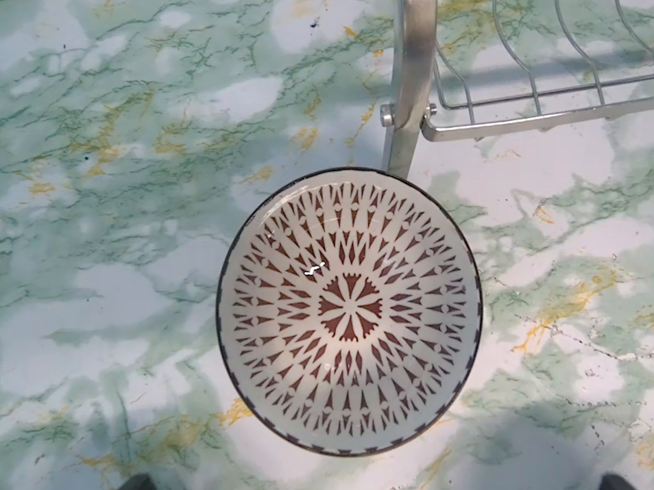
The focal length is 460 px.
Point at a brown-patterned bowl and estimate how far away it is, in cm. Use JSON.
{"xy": [347, 285], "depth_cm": 24.6}
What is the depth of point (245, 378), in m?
0.20
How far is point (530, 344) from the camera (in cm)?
25.9
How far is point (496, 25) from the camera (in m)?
0.30
